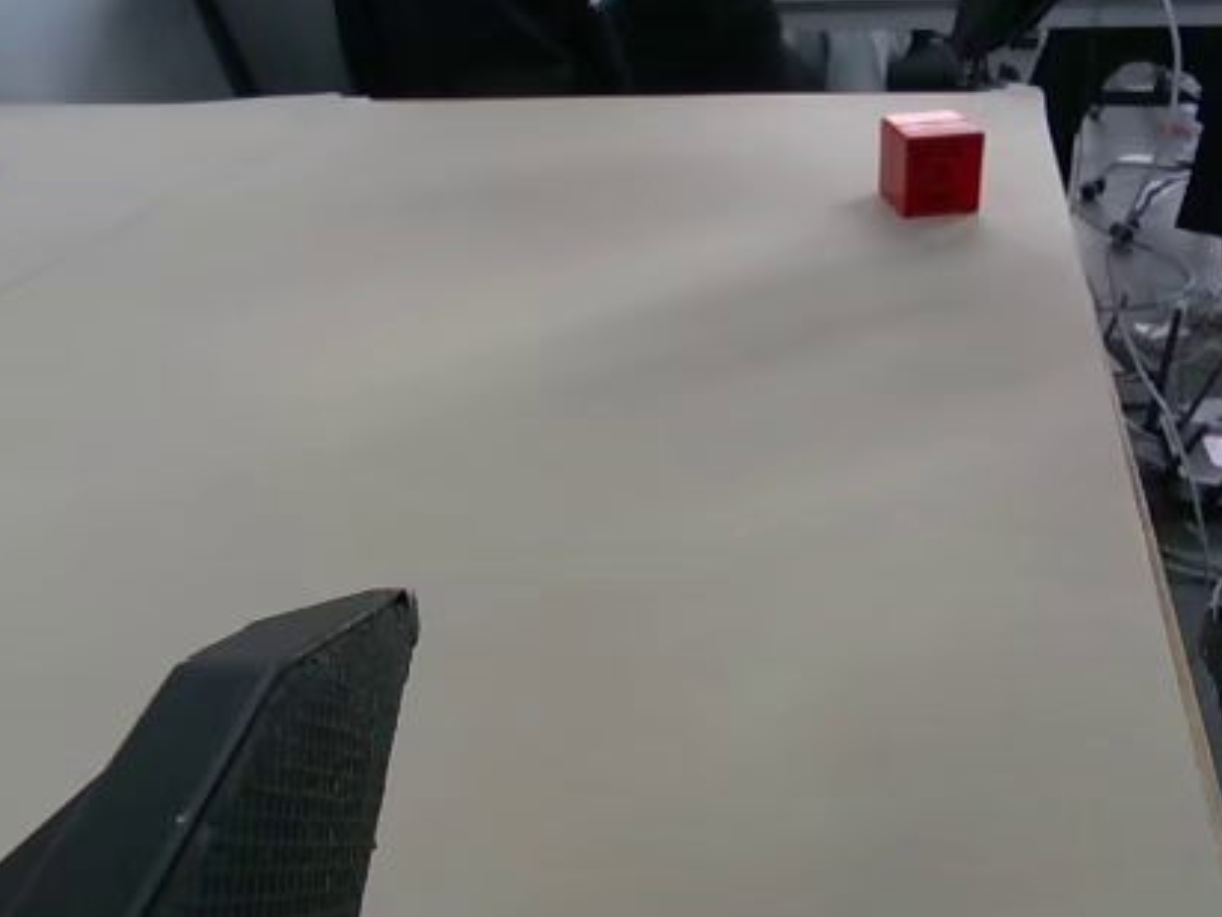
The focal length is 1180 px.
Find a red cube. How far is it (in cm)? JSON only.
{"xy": [932, 161], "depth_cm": 45.8}
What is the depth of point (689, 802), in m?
0.198
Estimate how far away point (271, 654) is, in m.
0.080
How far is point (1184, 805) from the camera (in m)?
0.194
